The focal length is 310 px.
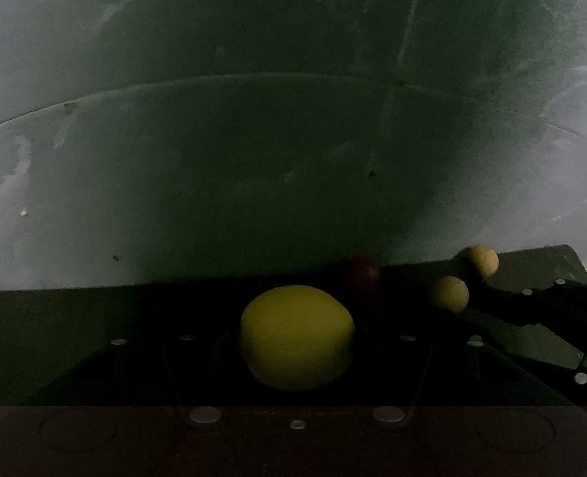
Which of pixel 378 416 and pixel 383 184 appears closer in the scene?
pixel 378 416

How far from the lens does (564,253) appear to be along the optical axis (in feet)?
0.833

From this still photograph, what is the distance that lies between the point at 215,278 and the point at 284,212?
0.072m

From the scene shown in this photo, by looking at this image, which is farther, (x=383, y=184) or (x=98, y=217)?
(x=383, y=184)

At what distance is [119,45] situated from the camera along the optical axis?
0.260 ft

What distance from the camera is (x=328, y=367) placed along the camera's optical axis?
10.8cm

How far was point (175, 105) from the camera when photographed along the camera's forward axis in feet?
0.352

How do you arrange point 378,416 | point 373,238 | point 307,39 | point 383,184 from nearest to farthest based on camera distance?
point 378,416
point 307,39
point 383,184
point 373,238

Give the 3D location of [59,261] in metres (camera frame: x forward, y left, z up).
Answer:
(0.153, 0.146, -0.013)

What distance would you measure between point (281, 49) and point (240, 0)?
0.025 metres

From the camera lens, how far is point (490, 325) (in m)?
0.193

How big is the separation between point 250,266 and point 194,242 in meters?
0.042

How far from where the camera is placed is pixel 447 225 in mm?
194

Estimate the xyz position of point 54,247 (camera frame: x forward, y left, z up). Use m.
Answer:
(0.144, 0.141, -0.004)

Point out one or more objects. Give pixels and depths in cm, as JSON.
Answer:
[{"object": "yellow fruit", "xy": [296, 336], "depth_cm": 10.8}]

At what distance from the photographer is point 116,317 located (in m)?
0.176

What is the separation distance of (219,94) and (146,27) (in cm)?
4.0

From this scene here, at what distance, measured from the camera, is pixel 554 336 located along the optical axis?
19.0 centimetres
